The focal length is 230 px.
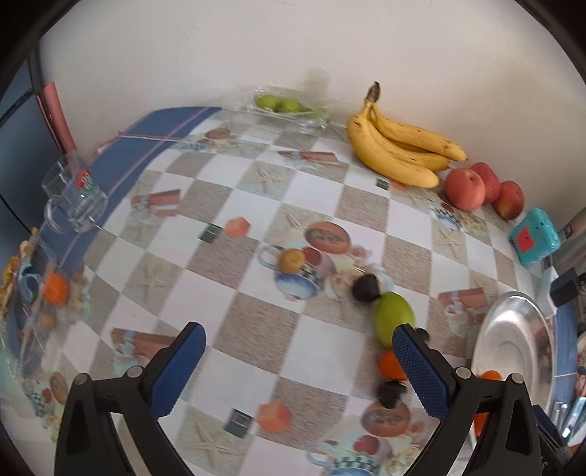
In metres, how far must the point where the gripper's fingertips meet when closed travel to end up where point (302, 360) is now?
0.082

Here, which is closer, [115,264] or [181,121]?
[115,264]

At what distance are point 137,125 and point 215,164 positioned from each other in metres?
0.391

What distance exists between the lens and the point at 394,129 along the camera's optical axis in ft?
0.978

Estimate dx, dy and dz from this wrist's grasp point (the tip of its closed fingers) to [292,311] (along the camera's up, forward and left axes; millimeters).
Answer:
(-17, 81, 4)

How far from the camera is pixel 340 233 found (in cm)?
25.7

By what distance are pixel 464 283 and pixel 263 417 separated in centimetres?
27.8

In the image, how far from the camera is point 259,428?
153 mm

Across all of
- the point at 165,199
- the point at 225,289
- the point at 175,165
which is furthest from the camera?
the point at 175,165

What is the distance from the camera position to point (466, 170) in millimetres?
268

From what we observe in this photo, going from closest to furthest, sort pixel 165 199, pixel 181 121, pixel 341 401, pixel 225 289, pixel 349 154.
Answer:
1. pixel 341 401
2. pixel 225 289
3. pixel 165 199
4. pixel 349 154
5. pixel 181 121

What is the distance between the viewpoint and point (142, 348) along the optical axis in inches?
6.99

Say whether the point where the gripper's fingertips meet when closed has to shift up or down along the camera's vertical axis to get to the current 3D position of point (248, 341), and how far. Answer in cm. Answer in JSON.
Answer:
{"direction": "down", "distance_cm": 4.2}

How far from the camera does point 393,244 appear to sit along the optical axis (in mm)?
253

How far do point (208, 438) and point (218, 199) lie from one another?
0.274 metres

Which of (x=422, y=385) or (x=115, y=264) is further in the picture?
(x=115, y=264)

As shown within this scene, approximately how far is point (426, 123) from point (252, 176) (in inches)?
13.72

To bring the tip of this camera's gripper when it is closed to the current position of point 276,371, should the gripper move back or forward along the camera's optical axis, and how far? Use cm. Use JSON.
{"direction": "forward", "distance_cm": 5.2}

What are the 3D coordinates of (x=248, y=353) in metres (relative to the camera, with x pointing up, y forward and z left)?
(-0.087, 0.189, 0.044)

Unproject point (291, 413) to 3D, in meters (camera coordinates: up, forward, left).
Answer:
(-0.136, 0.163, 0.005)

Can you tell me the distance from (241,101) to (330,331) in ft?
1.436

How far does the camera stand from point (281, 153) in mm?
326

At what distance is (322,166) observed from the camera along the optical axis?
1.027 ft

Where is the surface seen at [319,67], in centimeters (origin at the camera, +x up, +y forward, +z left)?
(36.5, 31.5, -4.3)

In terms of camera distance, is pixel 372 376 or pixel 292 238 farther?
pixel 292 238

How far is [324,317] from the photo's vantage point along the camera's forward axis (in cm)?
21.0

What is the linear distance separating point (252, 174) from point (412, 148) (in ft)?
0.908
